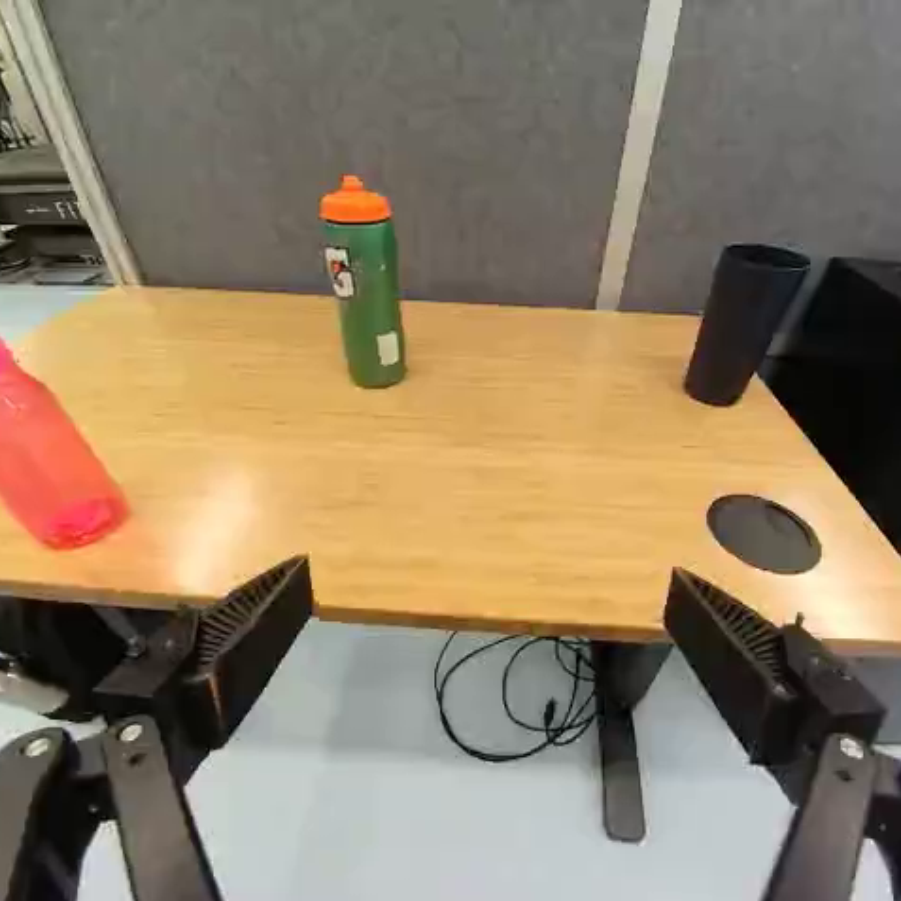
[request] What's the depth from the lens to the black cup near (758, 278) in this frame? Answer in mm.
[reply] The depth is 467 mm.
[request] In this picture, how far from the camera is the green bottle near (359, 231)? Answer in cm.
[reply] It's roughly 45.8 cm from the lens.
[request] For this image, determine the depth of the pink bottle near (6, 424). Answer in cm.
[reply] Maybe 31.4 cm.
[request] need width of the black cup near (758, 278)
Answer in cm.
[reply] Best guess: 7.9 cm.
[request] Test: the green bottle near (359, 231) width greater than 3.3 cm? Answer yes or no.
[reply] yes
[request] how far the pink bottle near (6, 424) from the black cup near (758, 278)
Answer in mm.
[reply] Best guess: 665 mm.
